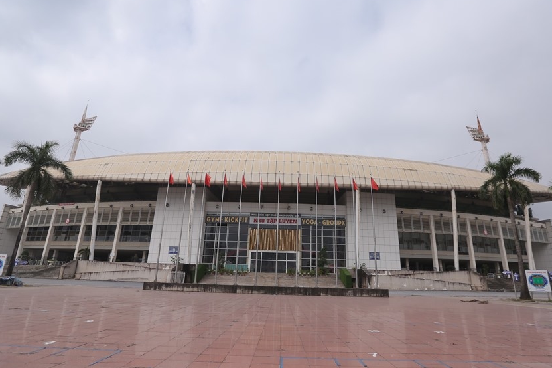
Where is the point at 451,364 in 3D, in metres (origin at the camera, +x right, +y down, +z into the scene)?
(2.73, 2.81, 4.79)

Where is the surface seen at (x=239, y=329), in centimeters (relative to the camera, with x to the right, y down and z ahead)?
(-85, 344, 742)

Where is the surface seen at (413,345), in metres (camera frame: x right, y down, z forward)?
(2.70, 3.19, 6.09)

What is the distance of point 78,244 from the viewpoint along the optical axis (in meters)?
40.4

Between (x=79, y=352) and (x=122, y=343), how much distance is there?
2.78 feet

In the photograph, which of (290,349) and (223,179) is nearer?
(290,349)

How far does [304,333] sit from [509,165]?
2368cm

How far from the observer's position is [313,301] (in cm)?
1643

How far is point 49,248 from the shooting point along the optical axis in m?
46.6

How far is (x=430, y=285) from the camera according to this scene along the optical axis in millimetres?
31127

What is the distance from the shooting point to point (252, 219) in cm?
3779

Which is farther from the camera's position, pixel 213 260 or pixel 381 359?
pixel 213 260

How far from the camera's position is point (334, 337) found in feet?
22.1

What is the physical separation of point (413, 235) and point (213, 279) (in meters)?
26.9

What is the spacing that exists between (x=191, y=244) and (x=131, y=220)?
12.1 meters

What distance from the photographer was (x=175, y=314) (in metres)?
9.52

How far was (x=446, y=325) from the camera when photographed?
8.74 meters

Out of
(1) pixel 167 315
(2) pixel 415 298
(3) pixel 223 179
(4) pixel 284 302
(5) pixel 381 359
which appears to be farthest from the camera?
(3) pixel 223 179

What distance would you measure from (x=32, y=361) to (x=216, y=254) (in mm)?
34030

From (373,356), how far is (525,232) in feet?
165

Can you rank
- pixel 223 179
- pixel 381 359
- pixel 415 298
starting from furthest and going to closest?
pixel 223 179, pixel 415 298, pixel 381 359

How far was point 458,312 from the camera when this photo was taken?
1228 cm

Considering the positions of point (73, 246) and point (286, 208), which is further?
point (73, 246)
